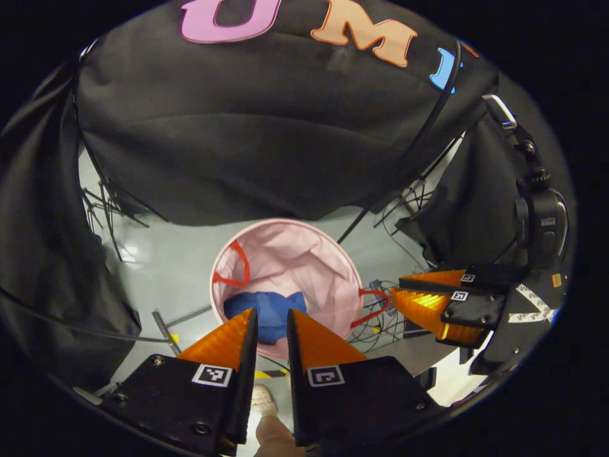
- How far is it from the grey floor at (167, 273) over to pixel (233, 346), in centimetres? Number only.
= 109.2
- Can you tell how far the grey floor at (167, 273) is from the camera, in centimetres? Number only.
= 89.5
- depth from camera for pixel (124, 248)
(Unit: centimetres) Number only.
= 86.2
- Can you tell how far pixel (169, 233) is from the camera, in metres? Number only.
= 0.969
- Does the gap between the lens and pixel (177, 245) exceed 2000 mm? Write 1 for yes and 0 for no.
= 0
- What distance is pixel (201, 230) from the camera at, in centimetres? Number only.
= 101.4
